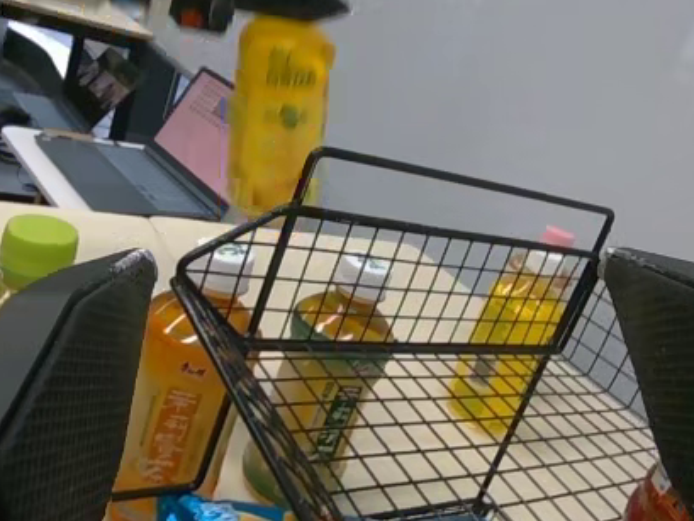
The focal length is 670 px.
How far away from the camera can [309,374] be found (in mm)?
362

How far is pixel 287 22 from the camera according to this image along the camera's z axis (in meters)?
0.370

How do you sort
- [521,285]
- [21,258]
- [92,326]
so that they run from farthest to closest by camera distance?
1. [521,285]
2. [21,258]
3. [92,326]

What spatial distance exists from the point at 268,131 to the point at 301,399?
155 millimetres

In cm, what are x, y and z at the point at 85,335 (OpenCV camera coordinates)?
(-3.0, 0.8, 7.5)

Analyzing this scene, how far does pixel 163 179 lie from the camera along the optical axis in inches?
48.72

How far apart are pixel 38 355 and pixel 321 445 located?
32.7 cm

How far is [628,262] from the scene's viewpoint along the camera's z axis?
0.098 m

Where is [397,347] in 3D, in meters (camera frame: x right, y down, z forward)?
(0.022, 0.037, 0.290)

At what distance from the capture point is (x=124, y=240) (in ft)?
2.104

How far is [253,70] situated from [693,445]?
338mm

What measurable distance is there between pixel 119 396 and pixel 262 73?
317 mm

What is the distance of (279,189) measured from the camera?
404 millimetres

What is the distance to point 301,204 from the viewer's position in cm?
23.8

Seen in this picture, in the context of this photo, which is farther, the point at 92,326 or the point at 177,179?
the point at 177,179

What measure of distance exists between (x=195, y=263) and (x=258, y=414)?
72 millimetres

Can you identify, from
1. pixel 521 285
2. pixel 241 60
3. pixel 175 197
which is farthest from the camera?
pixel 175 197

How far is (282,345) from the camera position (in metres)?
0.258

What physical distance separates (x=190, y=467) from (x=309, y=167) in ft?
0.586

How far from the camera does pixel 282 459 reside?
0.160 metres

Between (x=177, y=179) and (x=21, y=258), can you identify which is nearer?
(x=21, y=258)

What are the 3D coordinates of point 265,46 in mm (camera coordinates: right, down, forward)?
(-46, -122, 371)

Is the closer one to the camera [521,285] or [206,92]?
[521,285]
